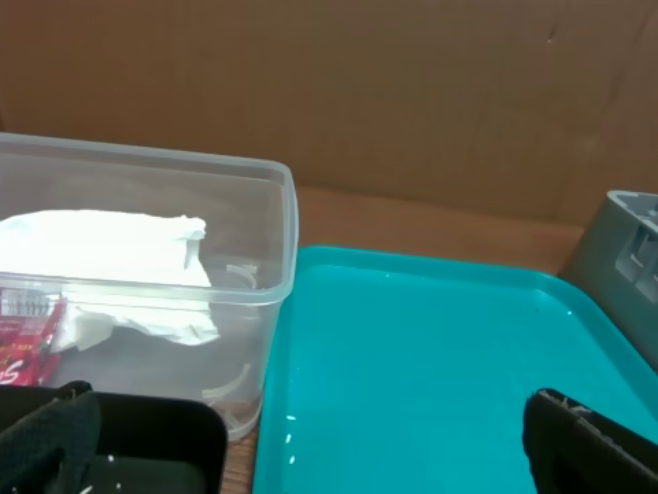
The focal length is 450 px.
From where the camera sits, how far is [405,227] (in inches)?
21.59

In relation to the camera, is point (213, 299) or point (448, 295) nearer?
point (213, 299)

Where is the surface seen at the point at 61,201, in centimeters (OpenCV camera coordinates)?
(-22.7, -3.9, 36.7)

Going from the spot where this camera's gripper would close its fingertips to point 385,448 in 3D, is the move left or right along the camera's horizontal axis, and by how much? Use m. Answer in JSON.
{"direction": "right", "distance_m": 0.039}

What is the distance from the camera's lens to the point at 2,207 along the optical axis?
1.189 feet

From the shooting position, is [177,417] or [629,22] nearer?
[177,417]

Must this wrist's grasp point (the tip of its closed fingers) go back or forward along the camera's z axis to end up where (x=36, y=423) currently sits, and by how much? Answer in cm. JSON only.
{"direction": "back", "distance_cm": 2.3}

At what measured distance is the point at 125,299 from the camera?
0.283 m

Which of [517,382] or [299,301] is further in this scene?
[299,301]

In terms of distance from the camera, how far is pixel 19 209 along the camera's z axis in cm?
36.5

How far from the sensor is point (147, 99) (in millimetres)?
569

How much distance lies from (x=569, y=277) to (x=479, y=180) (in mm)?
178

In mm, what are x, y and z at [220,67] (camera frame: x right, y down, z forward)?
(-135, -221, 544)

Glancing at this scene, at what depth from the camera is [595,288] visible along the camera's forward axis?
0.454 metres

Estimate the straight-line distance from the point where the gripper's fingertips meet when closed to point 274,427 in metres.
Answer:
0.189

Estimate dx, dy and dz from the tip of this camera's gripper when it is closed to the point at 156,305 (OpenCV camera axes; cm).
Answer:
(-9.3, -0.1, 15.3)

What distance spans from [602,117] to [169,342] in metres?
0.561

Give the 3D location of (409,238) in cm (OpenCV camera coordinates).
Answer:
(9.3, -1.0, 52.5)

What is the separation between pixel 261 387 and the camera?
287 mm

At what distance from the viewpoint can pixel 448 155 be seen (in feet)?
1.936

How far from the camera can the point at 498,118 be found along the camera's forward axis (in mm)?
561

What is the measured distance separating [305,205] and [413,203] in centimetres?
15.5

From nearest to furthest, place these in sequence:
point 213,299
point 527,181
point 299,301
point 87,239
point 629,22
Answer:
point 213,299, point 87,239, point 299,301, point 629,22, point 527,181

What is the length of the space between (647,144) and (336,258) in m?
0.441

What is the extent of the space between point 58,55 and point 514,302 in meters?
0.610

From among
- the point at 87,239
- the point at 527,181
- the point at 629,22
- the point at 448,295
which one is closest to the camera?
the point at 87,239

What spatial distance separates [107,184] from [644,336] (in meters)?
0.475
